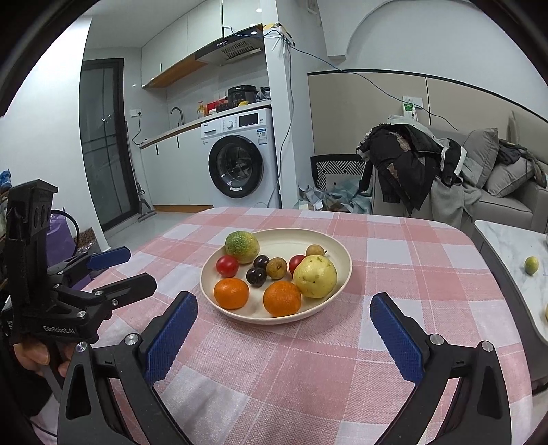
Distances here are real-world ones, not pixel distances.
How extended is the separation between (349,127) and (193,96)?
1.74 meters

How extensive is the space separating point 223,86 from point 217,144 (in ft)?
3.06

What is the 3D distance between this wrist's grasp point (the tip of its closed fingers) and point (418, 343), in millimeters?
86

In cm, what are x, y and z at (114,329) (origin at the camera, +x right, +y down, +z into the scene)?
(-22.5, 12.4, 18.9)

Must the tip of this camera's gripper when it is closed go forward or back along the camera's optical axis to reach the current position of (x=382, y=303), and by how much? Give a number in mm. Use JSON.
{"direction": "back", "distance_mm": 36}

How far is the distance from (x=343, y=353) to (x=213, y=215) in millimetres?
462

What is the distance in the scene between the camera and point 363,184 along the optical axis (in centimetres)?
135.7

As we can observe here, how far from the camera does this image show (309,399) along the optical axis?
0.415ft

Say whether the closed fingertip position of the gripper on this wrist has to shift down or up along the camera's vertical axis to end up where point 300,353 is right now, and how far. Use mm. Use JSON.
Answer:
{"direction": "down", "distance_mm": 70}

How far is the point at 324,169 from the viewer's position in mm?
1697

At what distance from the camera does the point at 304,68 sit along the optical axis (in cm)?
129.4

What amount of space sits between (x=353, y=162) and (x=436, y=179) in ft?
2.79

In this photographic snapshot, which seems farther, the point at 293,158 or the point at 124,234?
the point at 124,234

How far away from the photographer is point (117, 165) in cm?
165.8

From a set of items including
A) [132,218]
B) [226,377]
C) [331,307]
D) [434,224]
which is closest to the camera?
[226,377]

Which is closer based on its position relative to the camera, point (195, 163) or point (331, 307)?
point (331, 307)

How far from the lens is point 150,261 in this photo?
341 millimetres

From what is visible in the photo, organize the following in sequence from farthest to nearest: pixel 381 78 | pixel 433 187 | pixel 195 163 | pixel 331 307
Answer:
pixel 195 163
pixel 381 78
pixel 433 187
pixel 331 307

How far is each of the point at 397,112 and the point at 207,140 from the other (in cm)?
149.5

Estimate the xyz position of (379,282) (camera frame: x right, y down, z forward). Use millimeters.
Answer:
(120, 58, 240)

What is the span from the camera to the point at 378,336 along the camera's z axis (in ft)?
0.56

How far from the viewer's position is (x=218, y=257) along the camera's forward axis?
29.8 cm

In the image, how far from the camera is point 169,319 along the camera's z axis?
0.08 meters

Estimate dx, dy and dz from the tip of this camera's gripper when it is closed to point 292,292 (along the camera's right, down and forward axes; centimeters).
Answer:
(0.7, 1.8, 6.9)

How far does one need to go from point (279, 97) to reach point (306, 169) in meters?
0.59

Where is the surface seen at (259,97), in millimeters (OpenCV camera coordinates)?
(-170, -967, 1216)
